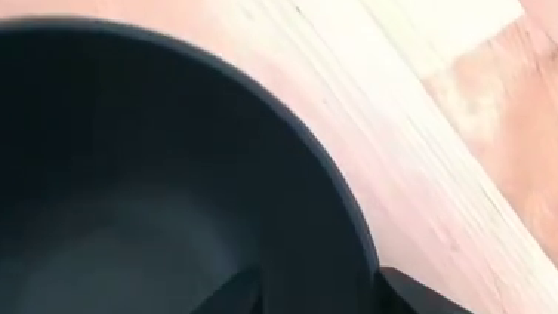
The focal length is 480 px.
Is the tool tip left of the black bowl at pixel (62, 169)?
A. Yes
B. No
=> B.
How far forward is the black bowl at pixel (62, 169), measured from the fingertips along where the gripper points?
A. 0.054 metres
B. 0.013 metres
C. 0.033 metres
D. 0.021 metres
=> A.
